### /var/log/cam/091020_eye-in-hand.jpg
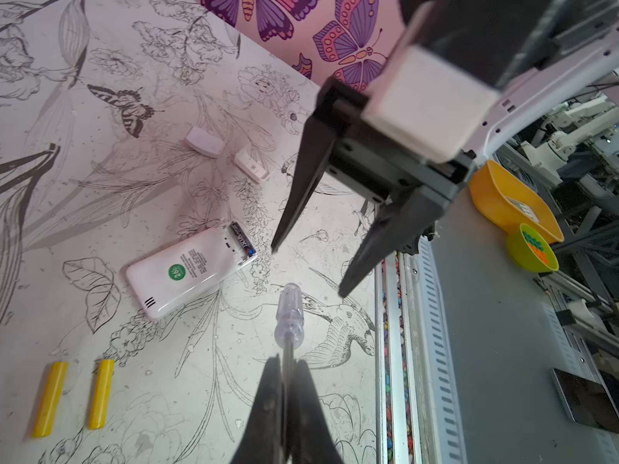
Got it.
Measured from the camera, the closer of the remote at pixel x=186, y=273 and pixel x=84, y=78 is the remote at pixel x=186, y=273.
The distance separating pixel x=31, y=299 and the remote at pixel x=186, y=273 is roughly 0.119 m.
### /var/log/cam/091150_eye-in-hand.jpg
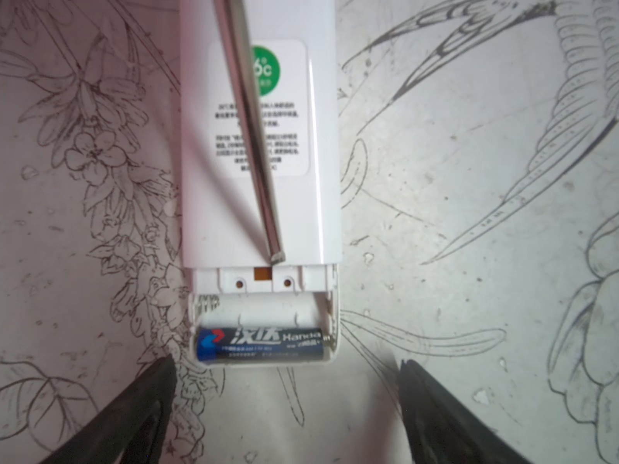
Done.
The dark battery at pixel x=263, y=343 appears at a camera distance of 0.089 m.
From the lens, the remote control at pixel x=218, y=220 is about 0.084 m away.
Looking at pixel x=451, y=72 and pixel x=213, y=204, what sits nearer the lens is pixel x=213, y=204.
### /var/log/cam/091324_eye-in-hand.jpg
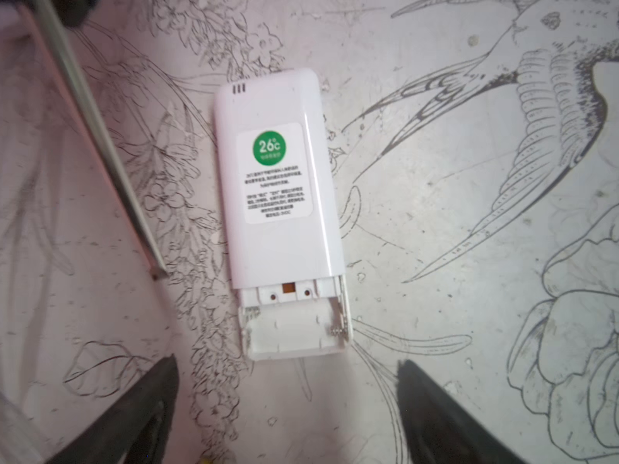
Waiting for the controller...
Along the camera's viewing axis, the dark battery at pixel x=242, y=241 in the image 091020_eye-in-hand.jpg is 0.304 m out.
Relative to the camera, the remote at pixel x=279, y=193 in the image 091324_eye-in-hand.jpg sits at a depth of 0.122 m.
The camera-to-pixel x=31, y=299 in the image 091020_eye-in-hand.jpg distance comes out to 0.192 m.
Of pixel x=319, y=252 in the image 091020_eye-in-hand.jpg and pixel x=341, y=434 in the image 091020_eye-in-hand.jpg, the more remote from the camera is pixel x=319, y=252 in the image 091020_eye-in-hand.jpg.
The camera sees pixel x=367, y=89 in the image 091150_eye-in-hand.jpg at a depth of 0.106 m.
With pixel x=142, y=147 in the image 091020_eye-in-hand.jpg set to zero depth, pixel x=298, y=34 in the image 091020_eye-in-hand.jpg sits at 0.296 m.
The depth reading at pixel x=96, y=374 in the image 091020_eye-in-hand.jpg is 0.195 m.
